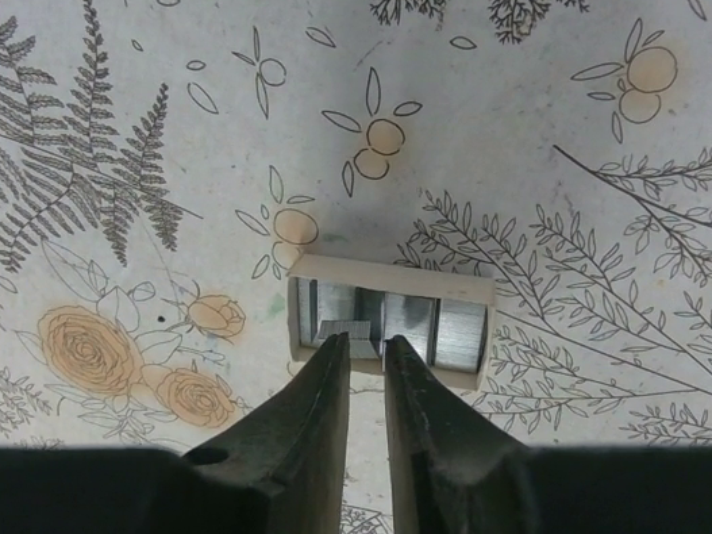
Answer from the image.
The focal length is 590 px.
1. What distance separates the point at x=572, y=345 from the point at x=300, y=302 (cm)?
Roughly 7.8 cm
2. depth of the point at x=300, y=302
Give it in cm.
Roughly 17.1 cm
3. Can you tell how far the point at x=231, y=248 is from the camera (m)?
Roughly 0.172 m
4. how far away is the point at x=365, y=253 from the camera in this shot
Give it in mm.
Roughly 162 mm
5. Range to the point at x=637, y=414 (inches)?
Roughly 6.6 in
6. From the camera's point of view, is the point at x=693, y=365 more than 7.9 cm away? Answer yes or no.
Yes
